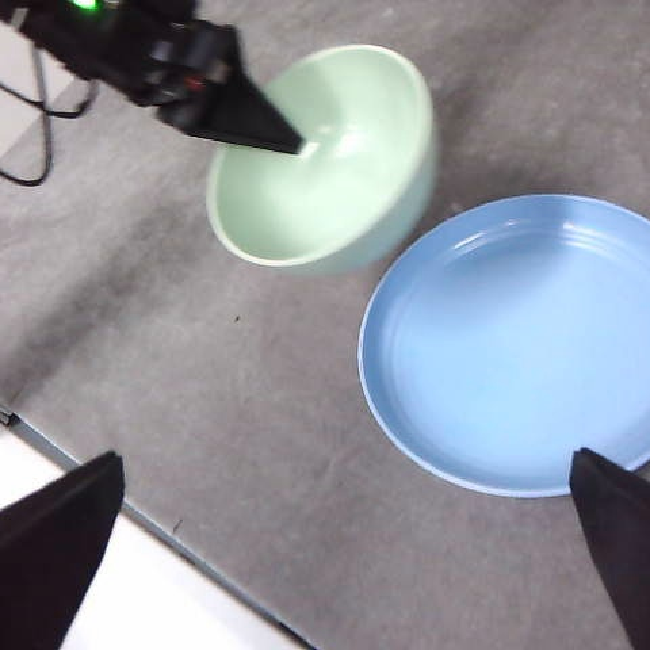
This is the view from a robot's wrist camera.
> Say left or right: where is the gripper relative to the blue plate seen at (545, 328) in the picture?
left
> The blue plate seen at (545, 328) stays put; if you carried the green bowl seen at (328, 209) there, would you move it right or left across the image?
right
> To get the blue plate seen at (545, 328) to the green bowl seen at (328, 209), which way does it have to go in the frame: down or up?
up
> moving the gripper 16cm forward: do the fingertips end up past the blue plate seen at (545, 328)? Answer yes or no.
no
